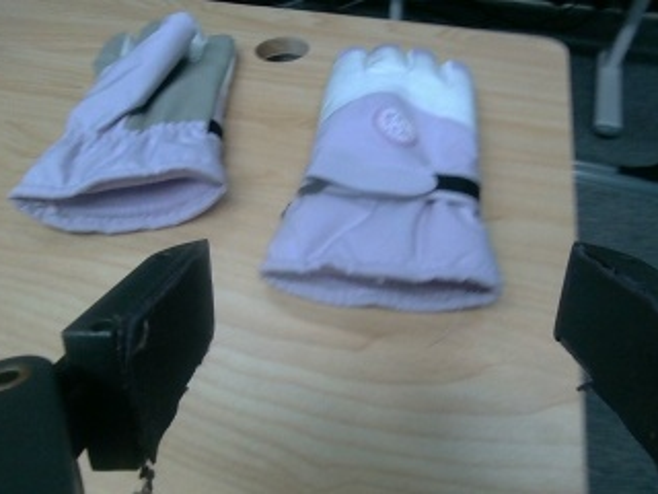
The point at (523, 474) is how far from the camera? 175mm.
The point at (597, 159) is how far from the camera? 1226mm.
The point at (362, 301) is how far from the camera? 225mm.
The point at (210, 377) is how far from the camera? 208mm.
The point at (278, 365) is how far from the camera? 211mm.
